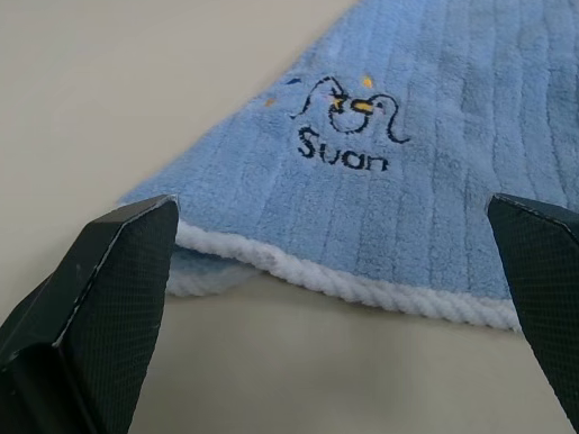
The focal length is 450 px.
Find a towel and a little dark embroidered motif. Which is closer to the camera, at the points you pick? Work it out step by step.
Towel: at (461, 86), depth: about 19.8 cm
Little dark embroidered motif: at (355, 161), depth: about 17.5 cm
Depths: 17.5 < 19.8
Closer: little dark embroidered motif
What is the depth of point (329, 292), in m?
0.143
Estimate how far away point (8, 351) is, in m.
0.055
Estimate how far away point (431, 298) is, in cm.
14.0
